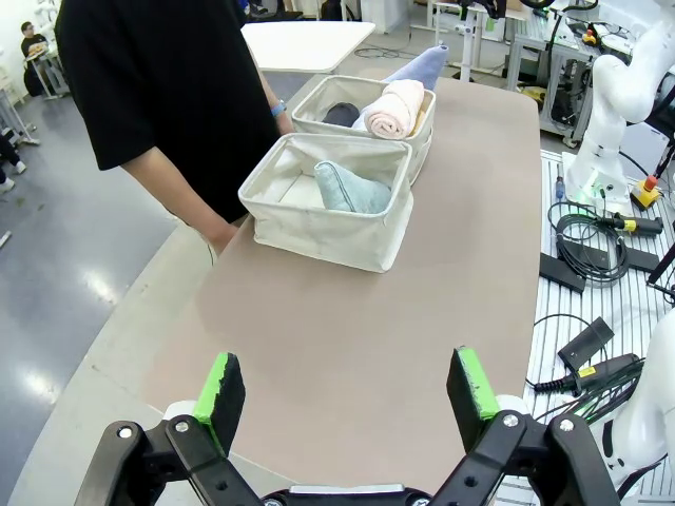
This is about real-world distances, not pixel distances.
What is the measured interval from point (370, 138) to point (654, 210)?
36.90 inches

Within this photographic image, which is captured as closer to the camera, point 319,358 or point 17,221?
point 319,358

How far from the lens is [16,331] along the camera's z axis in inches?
69.72

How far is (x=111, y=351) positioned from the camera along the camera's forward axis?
161.7 centimetres

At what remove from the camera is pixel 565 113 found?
2262mm

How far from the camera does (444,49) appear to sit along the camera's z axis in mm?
903

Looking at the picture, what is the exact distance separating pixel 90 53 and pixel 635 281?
1.29 metres

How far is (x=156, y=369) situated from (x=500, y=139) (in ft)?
3.10

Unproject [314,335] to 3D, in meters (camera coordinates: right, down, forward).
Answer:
(-0.035, 0.128, 0.619)

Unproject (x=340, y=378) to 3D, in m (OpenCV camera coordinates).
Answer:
(0.006, 0.187, 0.570)

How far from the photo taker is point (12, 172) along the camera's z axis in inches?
116.87

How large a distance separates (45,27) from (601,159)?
18.257ft

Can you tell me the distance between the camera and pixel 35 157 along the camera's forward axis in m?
3.03

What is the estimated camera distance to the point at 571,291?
0.77 meters

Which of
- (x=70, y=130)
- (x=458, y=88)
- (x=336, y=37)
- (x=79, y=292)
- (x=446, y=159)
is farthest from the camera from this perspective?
(x=70, y=130)

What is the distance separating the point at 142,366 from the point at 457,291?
4.935 ft

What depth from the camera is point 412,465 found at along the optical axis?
1.571 ft

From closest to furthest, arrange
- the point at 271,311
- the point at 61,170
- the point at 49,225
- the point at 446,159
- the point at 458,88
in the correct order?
the point at 271,311
the point at 446,159
the point at 458,88
the point at 49,225
the point at 61,170

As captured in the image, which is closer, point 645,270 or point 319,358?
point 319,358

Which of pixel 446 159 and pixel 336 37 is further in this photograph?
pixel 336 37

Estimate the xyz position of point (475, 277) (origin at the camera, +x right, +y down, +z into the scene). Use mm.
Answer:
(251, 36, 659)

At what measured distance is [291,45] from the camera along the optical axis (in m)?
1.43

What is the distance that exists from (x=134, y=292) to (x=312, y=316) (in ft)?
5.18
